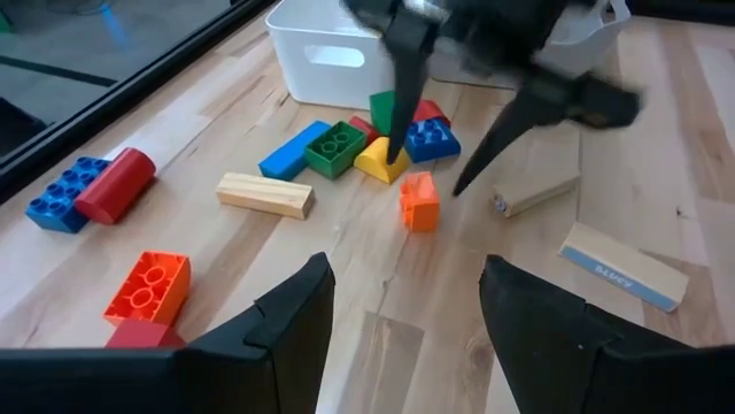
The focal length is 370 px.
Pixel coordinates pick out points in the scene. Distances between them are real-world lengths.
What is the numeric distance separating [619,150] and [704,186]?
0.231 ft

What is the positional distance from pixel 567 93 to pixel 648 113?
25.7cm

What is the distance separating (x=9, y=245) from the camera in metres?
0.283

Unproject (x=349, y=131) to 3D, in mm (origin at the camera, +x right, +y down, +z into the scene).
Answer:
(-19, -72, 338)

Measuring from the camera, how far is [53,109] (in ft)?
6.473

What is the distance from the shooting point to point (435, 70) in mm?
415

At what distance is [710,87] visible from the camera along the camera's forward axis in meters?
0.411

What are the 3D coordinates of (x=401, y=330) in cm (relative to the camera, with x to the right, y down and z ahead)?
(1.9, 7.6, 23.7)

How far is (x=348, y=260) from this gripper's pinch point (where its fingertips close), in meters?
0.164

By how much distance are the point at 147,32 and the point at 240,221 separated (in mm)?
2979

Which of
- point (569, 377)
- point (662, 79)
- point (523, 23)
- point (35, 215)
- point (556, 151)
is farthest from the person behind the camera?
point (662, 79)

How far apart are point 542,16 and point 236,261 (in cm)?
24.6

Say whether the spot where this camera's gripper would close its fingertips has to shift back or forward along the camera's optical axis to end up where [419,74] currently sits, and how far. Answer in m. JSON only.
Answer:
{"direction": "forward", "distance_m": 0.114}

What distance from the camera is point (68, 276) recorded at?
265 mm

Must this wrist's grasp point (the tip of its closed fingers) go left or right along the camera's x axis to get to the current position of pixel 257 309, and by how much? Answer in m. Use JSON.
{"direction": "left", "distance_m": 0.032}

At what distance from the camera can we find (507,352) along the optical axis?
0.287 ft

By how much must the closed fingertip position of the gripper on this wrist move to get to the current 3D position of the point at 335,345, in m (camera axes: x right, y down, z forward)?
(-0.032, 0.065, 0.121)

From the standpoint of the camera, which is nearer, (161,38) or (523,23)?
(523,23)

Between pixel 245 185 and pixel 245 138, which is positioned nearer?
pixel 245 185

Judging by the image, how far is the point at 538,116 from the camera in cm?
21.0

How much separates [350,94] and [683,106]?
35.1cm

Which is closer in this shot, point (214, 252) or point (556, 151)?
point (214, 252)

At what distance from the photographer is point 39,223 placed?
0.288 metres

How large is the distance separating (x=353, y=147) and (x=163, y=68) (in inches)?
10.71

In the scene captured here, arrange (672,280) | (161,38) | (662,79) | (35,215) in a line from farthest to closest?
(161,38) > (662,79) > (35,215) > (672,280)

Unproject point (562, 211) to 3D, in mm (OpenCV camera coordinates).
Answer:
(154, 0, 298)

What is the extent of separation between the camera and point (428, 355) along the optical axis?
0.226 m
